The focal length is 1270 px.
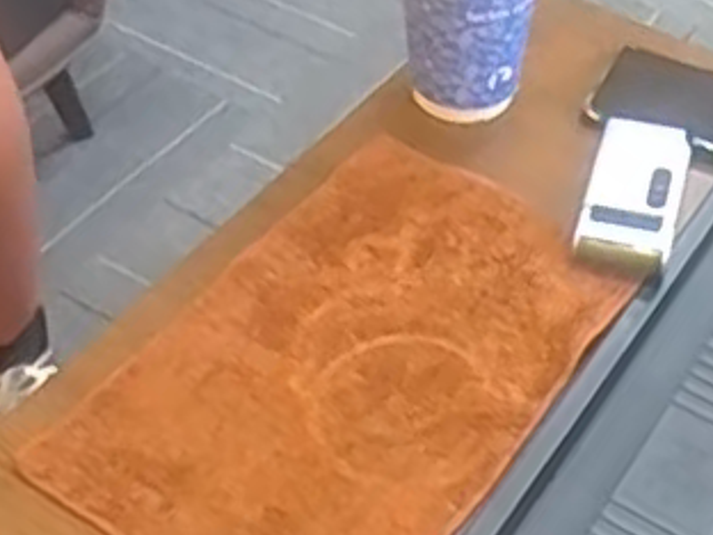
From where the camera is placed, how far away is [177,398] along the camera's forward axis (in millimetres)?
590

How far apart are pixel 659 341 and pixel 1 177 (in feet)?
1.703

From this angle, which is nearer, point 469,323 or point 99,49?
point 469,323

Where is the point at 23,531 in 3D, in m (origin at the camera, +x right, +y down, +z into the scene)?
(-0.135, 0.107, 0.547)

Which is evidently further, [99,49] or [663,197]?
[99,49]

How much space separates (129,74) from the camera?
1.564 meters

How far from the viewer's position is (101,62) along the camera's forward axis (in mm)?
1566

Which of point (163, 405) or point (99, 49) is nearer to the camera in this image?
point (163, 405)

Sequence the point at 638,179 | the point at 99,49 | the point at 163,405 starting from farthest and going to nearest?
the point at 99,49 > the point at 638,179 > the point at 163,405

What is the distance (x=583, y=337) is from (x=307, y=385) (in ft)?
0.438

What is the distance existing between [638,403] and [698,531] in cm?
7.4

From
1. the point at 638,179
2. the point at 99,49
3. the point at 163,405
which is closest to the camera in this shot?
the point at 163,405

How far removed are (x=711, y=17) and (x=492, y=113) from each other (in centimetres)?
103.8

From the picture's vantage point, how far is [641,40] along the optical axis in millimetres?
755

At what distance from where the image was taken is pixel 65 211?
1391mm

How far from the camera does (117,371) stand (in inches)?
23.60

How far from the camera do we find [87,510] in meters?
0.553

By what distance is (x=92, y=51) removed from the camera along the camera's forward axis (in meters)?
1.565

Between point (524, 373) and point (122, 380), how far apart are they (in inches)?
7.25

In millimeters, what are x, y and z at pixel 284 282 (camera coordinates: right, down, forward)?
(-35, 7, 634)

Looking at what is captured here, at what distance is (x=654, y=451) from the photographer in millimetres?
580

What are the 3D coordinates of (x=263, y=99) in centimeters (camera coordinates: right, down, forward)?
(-10.8, -19.9, 151.7)

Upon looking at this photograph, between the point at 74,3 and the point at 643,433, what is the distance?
89.7cm
